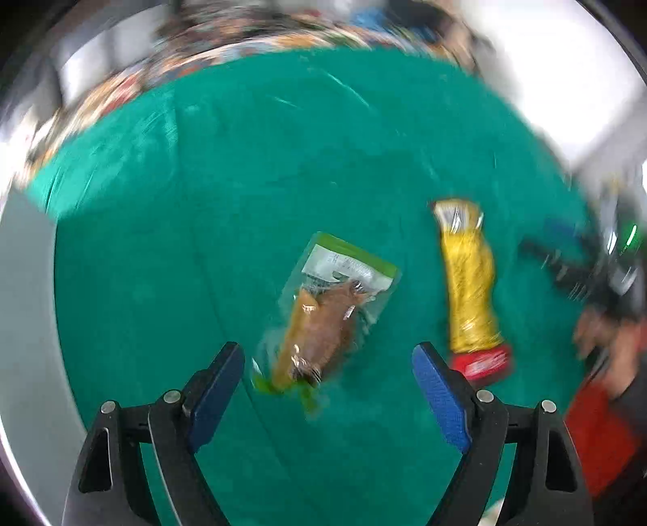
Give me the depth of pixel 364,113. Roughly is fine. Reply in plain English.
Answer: Pixel 364,113 lies at roughly 25 cm from the camera.
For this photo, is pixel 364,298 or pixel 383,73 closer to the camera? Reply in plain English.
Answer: Comparing pixel 364,298 and pixel 383,73, the smaller distance from the camera belongs to pixel 364,298.
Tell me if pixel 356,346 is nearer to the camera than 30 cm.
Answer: Yes.
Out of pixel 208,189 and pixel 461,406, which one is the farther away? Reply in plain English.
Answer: Comparing pixel 208,189 with pixel 461,406, the object at greater depth is pixel 208,189.
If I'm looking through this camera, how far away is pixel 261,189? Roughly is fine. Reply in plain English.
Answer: Pixel 261,189 lies at roughly 20 cm from the camera.
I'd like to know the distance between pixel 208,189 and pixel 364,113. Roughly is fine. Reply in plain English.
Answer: The real-world distance between pixel 208,189 and pixel 364,113 is approximately 20 cm.
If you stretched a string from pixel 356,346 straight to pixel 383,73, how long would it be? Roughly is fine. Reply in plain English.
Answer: The segment joining pixel 356,346 and pixel 383,73 has a length of 43 cm.
